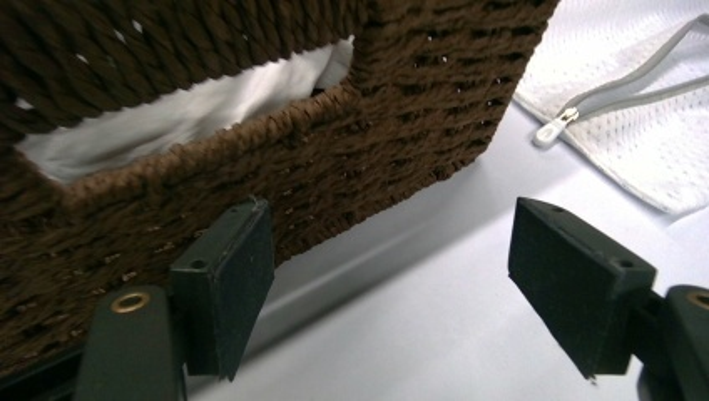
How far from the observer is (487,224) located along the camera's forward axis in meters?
0.172

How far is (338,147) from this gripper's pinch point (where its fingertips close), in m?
0.032

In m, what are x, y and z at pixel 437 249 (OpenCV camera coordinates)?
(0.037, 0.022, 0.163)

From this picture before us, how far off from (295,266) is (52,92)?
0.106 meters

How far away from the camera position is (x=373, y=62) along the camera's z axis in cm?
10.8

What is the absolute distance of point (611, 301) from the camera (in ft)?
0.221

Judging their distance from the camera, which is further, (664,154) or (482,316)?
(664,154)

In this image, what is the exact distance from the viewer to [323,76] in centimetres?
20.6

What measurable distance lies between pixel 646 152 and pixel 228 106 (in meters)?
0.230

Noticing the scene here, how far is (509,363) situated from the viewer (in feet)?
0.443

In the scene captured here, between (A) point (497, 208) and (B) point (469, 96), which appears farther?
(A) point (497, 208)

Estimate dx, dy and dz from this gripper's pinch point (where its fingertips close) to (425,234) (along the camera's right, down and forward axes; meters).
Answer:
(0.023, 0.008, 0.054)

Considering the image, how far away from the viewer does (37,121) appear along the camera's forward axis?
72 mm

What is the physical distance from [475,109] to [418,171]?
0.119 feet

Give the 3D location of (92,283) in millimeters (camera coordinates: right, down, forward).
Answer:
(-79, 25, 109)

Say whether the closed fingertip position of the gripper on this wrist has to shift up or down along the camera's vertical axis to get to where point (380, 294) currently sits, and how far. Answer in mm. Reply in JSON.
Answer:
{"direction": "down", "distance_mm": 32}

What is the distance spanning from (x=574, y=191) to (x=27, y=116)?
210 millimetres

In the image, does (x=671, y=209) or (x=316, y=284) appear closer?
(x=316, y=284)

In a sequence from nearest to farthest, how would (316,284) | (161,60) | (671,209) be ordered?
(161,60) → (316,284) → (671,209)

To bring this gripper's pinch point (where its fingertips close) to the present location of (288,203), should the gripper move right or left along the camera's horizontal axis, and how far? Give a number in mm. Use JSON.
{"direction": "left", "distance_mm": 34}

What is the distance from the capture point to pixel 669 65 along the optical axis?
0.248 m

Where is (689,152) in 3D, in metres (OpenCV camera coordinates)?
(0.190, -0.027, 0.204)

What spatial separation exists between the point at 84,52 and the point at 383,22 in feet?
0.229

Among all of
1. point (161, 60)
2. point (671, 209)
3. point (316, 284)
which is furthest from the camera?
point (671, 209)

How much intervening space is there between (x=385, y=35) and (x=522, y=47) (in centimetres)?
7.2

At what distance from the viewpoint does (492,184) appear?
0.186m

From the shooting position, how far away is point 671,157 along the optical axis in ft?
0.661
